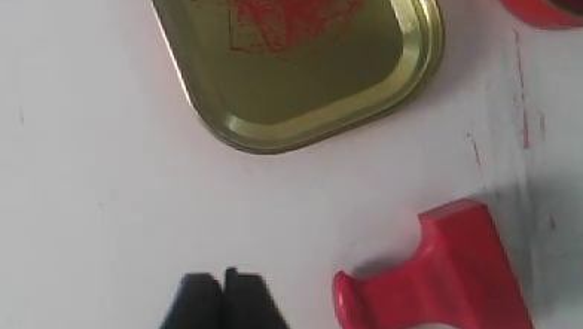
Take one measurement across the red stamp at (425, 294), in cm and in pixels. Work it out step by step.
Real span: about 5.3 cm
Endpoints: (341, 326), (509, 263)
Span in pixels = sqrt((509 - 341)^2 + (326 - 263)^2) = 179 px
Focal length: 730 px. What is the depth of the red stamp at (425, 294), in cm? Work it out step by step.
Distance = focal length * real span / span in pixels = 730 * 5.3 / 179 = 21.6 cm
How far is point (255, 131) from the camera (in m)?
0.233
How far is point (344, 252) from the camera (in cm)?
23.5
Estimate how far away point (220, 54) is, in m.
0.237
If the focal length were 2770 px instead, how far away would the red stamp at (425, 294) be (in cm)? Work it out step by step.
Distance = focal length * real span / span in pixels = 2770 * 5.3 / 179 = 82.0 cm
